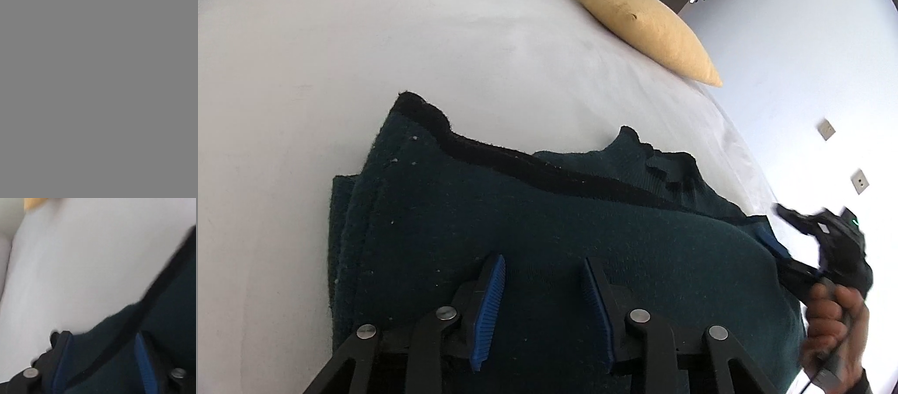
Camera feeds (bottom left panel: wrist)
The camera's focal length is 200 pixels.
the surface at (92,225) distance from viewpoint (millimetres) = 264
the surface at (136,275) depth estimate (millimetres) = 164
camera depth of the surface at (62,281) (millimetres) = 307
the surface at (118,243) depth (millimetres) = 198
closest between the surface at (17,259) and the surface at (81,316) = surface at (81,316)
the surface at (133,212) z distance from camera (millimetres) = 188
